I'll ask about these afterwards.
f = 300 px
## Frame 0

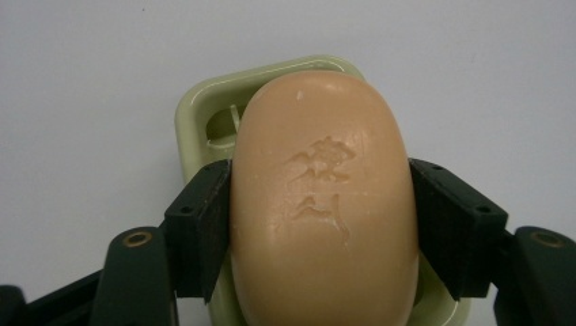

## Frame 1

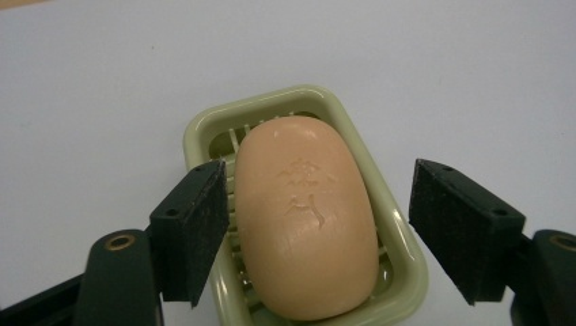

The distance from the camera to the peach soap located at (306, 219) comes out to 109 mm.
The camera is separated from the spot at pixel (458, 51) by 220 mm.
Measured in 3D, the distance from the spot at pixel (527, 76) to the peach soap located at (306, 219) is 208 mm.
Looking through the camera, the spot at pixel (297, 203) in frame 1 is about 112 mm away.
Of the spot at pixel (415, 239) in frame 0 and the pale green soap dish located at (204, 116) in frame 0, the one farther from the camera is the pale green soap dish located at (204, 116) in frame 0.
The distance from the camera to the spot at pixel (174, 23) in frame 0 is 189 mm.
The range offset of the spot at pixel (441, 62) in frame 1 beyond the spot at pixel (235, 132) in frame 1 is 51 mm.
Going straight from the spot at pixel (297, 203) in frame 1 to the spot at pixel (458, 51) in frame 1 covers 193 mm.
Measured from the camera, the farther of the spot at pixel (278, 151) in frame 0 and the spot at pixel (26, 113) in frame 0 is the spot at pixel (26, 113) in frame 0.
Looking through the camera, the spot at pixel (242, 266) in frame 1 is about 127 mm away.
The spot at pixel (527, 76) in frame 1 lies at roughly 208 mm from the camera.
